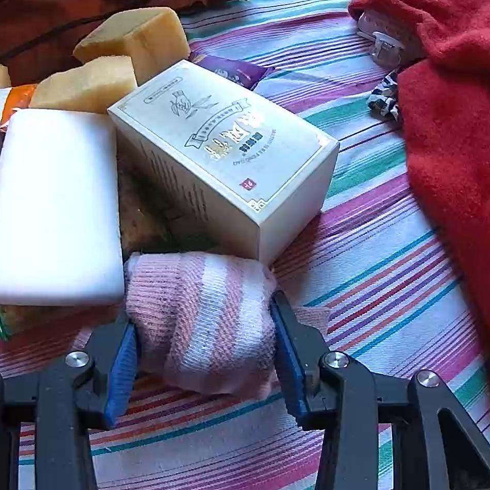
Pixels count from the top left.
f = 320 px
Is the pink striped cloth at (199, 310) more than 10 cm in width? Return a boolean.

false

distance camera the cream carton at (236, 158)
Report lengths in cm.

11.6 cm

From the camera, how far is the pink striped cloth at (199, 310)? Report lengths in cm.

9.7 cm

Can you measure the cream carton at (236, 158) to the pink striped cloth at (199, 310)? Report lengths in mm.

56 mm

